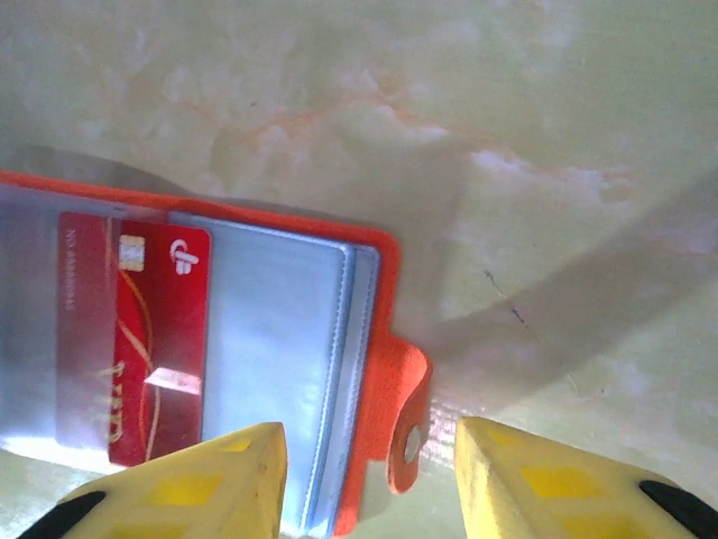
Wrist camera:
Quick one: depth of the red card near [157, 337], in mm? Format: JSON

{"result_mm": 142}

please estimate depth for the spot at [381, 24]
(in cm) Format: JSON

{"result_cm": 12.4}

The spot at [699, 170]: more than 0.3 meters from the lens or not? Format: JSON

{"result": false}

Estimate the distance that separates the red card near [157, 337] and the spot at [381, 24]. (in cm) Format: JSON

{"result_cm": 11.9}

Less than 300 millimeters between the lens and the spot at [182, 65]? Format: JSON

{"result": true}

